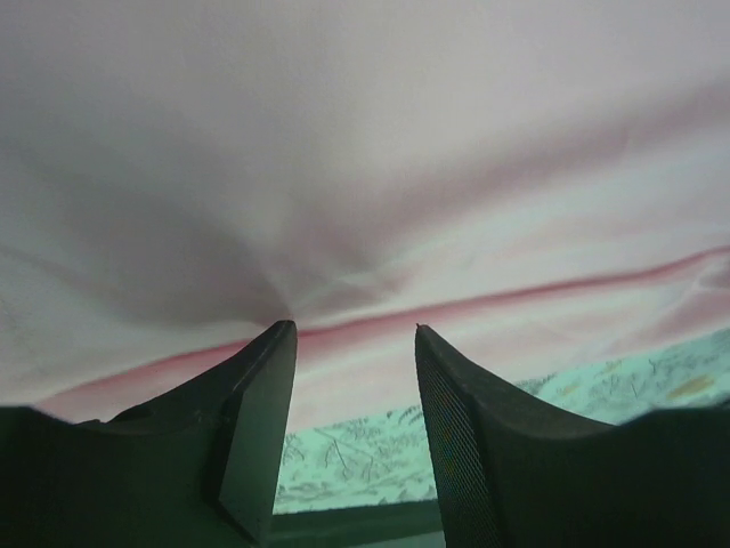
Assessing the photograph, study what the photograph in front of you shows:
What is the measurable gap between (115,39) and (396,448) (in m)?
0.29

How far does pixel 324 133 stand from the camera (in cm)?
11.4

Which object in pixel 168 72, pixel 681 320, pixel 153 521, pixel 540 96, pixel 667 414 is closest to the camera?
pixel 667 414

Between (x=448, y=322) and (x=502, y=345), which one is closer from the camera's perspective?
(x=448, y=322)

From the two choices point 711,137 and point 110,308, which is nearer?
point 110,308

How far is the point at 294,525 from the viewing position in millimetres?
377

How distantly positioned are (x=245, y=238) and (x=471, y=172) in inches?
2.83

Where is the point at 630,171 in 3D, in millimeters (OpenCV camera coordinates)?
(101, -39, 164)

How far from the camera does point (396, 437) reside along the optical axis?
29.7cm

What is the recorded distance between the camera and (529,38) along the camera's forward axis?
113mm

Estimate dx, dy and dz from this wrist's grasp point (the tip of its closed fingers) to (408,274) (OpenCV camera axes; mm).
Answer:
(21, -19, 17)

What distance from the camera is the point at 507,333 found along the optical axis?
0.712 ft

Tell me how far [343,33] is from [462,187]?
63 mm

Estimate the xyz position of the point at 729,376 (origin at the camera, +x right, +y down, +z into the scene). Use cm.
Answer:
(40.1, 10.5, 47.5)

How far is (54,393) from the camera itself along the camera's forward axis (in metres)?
0.15

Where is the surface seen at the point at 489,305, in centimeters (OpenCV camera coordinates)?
(5.9, 1.2, 19.9)

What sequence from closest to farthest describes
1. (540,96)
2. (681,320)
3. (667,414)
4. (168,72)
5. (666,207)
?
1. (667,414)
2. (168,72)
3. (540,96)
4. (666,207)
5. (681,320)

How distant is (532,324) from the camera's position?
21.8cm

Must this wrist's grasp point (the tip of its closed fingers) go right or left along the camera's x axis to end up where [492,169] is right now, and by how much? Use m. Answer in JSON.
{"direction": "right", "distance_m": 0.044}

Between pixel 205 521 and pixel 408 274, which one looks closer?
pixel 205 521

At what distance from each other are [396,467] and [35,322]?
0.924 feet

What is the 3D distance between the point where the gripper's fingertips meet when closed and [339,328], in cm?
2.9

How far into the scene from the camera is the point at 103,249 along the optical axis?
4.66 inches

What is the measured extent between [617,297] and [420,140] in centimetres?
16.1

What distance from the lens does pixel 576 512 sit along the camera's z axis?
4.5 centimetres

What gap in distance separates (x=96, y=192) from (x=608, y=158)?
0.16m

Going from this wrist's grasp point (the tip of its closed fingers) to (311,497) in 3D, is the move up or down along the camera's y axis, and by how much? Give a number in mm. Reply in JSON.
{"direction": "down", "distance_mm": 146}
